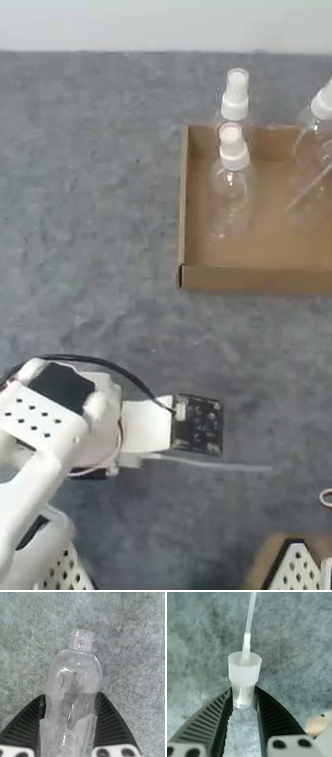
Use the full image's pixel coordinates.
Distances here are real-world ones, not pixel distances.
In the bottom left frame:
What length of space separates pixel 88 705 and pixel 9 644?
0.278ft

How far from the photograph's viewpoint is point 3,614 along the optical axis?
0.12 meters

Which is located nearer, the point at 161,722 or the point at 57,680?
the point at 57,680

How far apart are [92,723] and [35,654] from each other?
0.08 metres

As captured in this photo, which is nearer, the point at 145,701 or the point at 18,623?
the point at 18,623

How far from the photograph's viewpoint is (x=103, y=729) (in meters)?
0.09

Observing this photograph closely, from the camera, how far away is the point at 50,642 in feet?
0.43

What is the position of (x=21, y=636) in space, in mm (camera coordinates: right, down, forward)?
(-50, -31, 125)

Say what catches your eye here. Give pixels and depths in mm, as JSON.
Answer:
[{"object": "uncapped bottle", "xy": [75, 677], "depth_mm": 132}]

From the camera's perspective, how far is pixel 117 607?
0.14 meters

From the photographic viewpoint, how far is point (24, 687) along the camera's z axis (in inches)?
5.25

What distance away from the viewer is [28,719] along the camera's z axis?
95 mm

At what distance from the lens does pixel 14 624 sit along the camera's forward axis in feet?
0.40

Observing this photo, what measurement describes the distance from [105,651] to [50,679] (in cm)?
5.7

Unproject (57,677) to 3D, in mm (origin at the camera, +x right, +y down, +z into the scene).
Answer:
(-21, 2, 129)

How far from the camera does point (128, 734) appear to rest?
8.9cm
